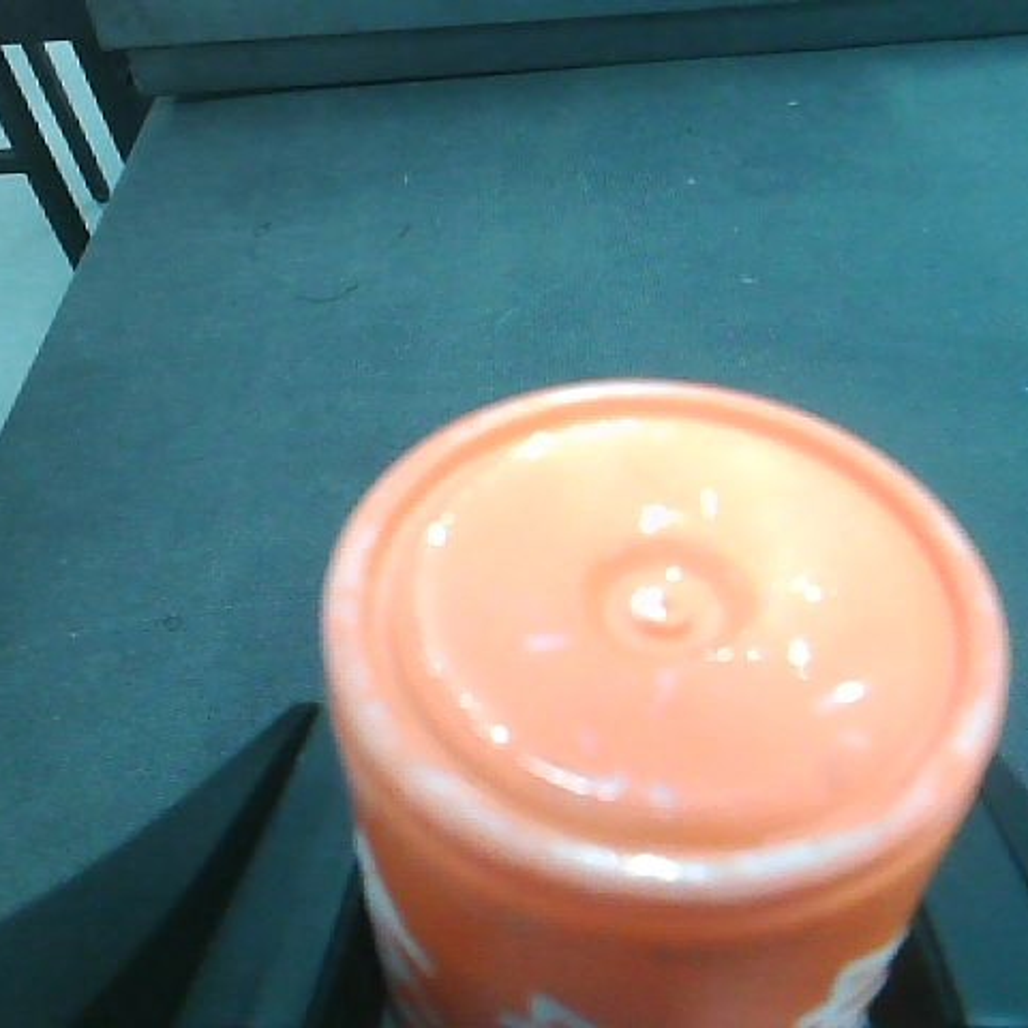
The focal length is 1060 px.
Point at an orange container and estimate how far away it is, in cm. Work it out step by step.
Location: (667, 652)
Edge pixels: (333, 704), (1003, 704)
Span in pixels = 1003 - 333 = 670 px
True span ≈ 4.8 cm
Depth = focal length * true span / span in pixels = 1060 * 4.8 / 670 = 7.6 cm
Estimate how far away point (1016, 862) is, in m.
0.085
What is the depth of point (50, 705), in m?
0.478
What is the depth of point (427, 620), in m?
0.079
